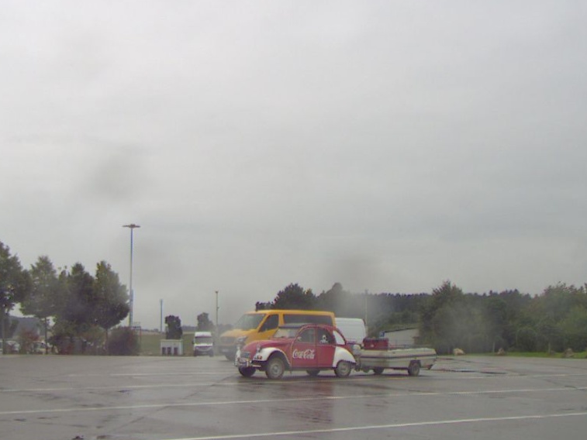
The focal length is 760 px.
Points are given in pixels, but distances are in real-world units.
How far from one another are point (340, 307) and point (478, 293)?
2571 centimetres

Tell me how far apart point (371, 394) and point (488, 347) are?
5108cm

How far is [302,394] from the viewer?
2145 centimetres

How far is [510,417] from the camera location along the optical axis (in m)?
13.1

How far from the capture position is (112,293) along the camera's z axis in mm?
52612

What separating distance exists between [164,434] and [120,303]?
44834mm

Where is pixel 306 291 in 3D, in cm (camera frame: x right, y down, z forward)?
(89, 507, 5712)

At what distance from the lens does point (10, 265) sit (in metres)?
35.1

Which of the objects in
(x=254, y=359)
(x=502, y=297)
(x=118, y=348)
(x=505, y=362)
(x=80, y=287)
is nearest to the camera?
(x=254, y=359)

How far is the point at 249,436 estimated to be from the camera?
375 inches

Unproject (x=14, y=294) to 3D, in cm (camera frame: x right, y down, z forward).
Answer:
(-1367, 342, 3590)

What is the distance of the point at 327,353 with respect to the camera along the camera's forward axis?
22.1m

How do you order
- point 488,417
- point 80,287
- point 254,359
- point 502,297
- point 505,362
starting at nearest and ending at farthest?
point 488,417, point 254,359, point 505,362, point 80,287, point 502,297

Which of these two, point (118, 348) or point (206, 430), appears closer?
point (206, 430)

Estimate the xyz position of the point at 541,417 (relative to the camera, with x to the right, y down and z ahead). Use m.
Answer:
(3.91, 3.10, 13.16)

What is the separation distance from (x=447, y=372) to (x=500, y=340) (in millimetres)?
63959

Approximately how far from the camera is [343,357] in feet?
73.5

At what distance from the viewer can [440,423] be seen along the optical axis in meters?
12.0

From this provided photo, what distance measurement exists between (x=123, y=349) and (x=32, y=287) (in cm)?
1567

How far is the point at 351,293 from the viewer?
201ft

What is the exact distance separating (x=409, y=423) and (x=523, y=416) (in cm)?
265

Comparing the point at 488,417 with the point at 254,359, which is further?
the point at 254,359

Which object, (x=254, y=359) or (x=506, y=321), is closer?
(x=254, y=359)
